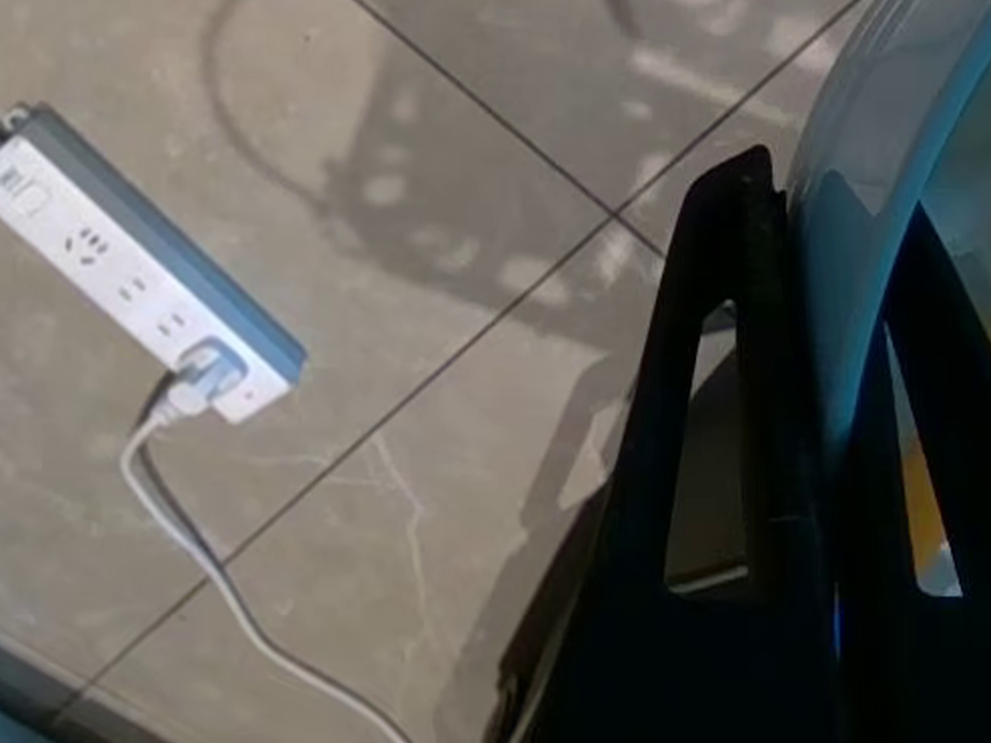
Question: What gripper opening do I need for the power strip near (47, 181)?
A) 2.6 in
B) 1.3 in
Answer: A)

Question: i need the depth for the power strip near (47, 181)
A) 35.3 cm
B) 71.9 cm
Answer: B)

